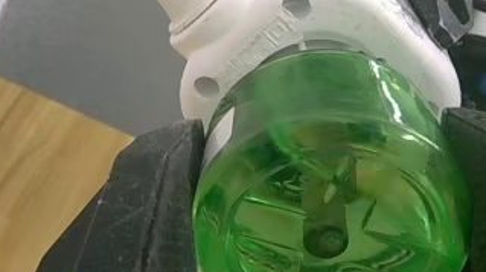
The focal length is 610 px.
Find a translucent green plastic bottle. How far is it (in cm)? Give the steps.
Pixel: (331, 204)
Opposite edges: (197, 194), (466, 194)
Apparent size = 466 − 197 = 269 px
True size ≈ 4.2 cm
Depth = focal length × true size / apparent size = 610 × 4.2 / 269 = 9.5 cm
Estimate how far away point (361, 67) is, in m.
0.107
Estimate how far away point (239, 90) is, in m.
0.112
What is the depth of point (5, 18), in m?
0.715
